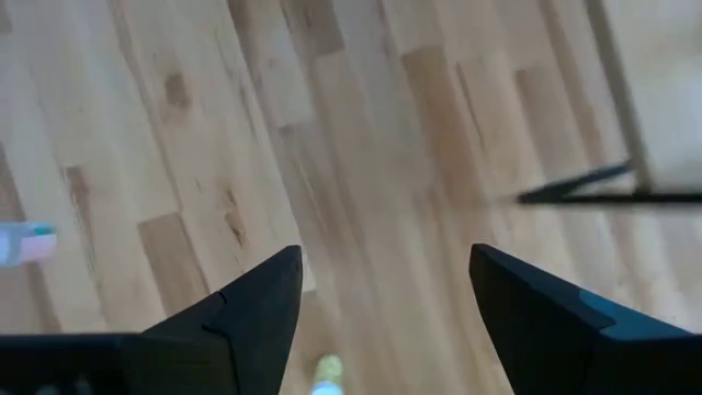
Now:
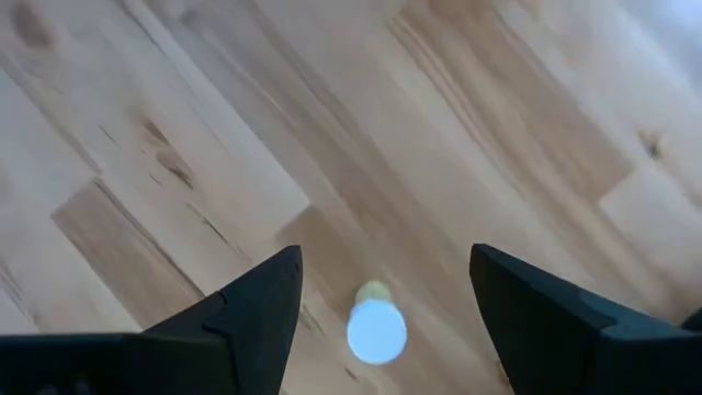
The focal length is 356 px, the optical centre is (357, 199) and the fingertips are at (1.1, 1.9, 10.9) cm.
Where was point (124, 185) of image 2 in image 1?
[195, 225]
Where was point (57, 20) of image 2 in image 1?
[196, 94]
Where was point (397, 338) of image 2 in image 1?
out of view
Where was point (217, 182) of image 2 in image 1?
[260, 249]
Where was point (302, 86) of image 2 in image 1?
[340, 205]
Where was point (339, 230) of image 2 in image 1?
[326, 312]
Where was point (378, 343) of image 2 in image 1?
out of view
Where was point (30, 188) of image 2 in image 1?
[130, 199]
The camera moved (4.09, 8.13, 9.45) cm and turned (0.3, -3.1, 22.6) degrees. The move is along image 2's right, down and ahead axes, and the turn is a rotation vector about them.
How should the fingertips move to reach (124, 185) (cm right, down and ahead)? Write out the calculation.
In image 1: (195, 225)
Lens distortion: small
Without the rotation = (195, 225) rotated by (-0.3, 3.1, -22.6) degrees = (239, 282)
Shift in x = 239 - 124 = 115 px
Pixels from centre = 239 - 357 = -118 px
Depth = (focal length * move right - pixels from centre * move ahead) / shift = (356 * 4.09 - (-118) * 9.45) / 115 = (1456.04 - (-1115.1)) / 115 = 2571.14 / 115 = 22.4 cm
Right of the camera ~ -14.9 cm
Down from the camera ~ -0.9 cm
From the fingertips = (right, down, depth) - fingertips = (-14.9, -0.9, 22.4) - (1.1, 1.9, 10.9) = (-16.0, -2.8, 11.5) cm
Between the fingers? no
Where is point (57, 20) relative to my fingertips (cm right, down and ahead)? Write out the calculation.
In image 1: (196, 94)
Lens distortion: small
Without the rotation = (196, 94) rotated by (-0.3, 3.1, -22.6) degrees = (192, 163)
Shift in y = 163 - 20 = 143 px
Pixels from centre = 163 - 199 = -36 px
Depth = (focal length * move down - pixels from centre * move ahead) / shift = (356 * 8.13 - (-36) * 9.45) / 143 = (2894.28 - (-340.2)) / 143 = 3234.48 / 143 = 22.6 cm
Right of the camera ~ -19.3 cm
Down from the camera ~ -11.5 cm
From the fingertips = (right, down, depth) - fingertips = (-19.3, -11.5, 22.6) - (1.1, 1.9, 10.9) = (-20.4, -13.4, 11.7) cm
Between the fingers? no
